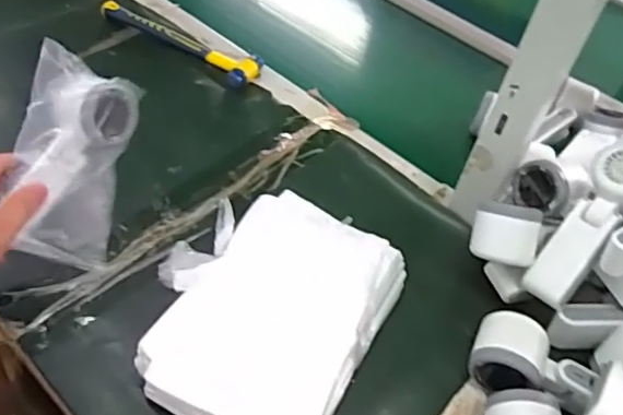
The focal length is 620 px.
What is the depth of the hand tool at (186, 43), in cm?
82.5
